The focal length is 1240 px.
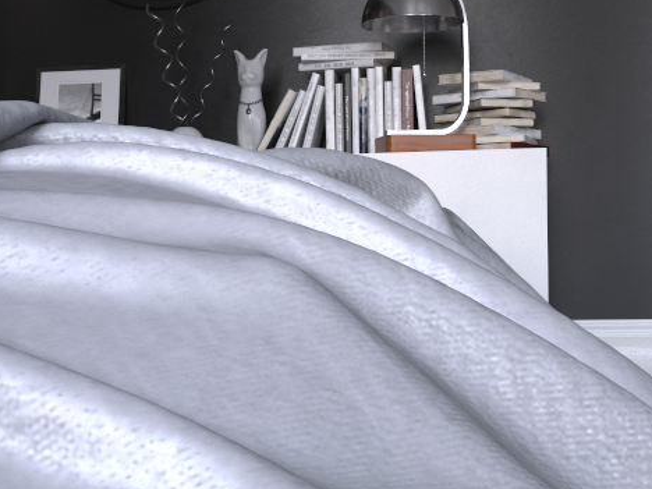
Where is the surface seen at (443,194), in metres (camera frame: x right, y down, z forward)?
(0.36, -0.15, 3.77)

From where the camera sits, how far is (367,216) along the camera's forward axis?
831 millimetres

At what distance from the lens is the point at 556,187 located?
438cm

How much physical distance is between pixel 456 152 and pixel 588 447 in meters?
3.10

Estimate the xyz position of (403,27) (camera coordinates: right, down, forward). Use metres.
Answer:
(0.25, -0.70, 4.05)

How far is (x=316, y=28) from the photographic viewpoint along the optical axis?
448 centimetres

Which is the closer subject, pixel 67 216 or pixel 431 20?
pixel 67 216

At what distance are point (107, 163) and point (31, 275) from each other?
227 mm

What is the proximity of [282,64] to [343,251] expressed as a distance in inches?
152

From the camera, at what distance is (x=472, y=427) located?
0.61m

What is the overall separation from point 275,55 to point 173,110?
0.50 meters

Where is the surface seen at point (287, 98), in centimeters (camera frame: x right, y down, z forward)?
(-13, -48, 412)

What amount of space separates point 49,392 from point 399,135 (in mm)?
3320

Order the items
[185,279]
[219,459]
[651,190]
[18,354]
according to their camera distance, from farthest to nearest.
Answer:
[651,190]
[185,279]
[18,354]
[219,459]

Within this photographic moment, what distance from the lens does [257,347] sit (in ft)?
1.97

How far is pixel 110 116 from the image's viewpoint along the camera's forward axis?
14.8 feet

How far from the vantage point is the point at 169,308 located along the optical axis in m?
0.62

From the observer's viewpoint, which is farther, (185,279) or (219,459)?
(185,279)

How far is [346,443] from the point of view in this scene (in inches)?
22.5

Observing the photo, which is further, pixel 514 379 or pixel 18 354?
pixel 514 379

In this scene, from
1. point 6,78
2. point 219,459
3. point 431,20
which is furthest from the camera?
point 6,78

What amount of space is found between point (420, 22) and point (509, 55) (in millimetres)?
489

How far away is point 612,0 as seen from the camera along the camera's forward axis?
4.36 m
